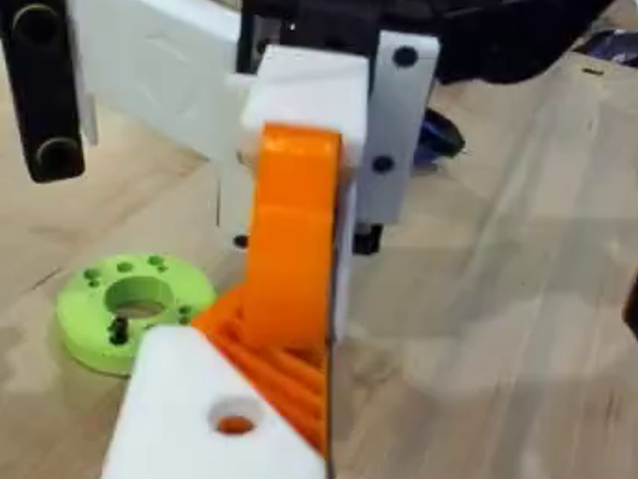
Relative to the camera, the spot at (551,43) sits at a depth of 0.32 meters.
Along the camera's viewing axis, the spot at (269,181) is 0.16 meters out.
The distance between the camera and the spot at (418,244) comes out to 0.50 meters.
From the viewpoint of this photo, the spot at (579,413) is 0.38 meters away.
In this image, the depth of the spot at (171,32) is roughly 0.26 meters.
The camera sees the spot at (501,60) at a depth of 0.32 meters.
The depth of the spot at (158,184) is 0.53 meters.
